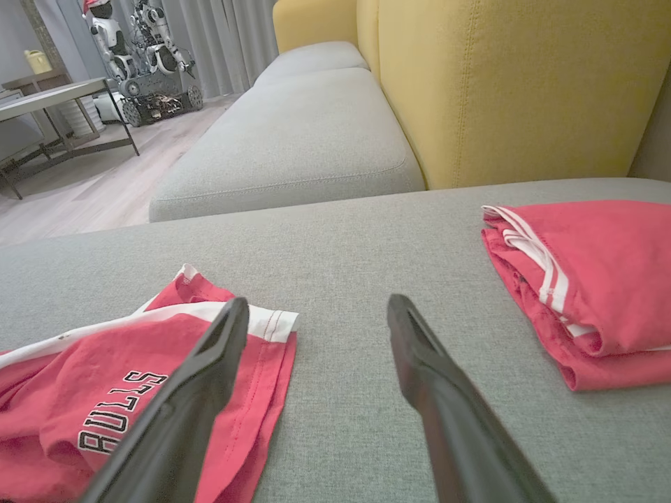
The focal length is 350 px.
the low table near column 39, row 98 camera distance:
181 cm
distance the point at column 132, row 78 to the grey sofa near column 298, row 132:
307 cm
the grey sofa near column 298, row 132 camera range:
78 cm
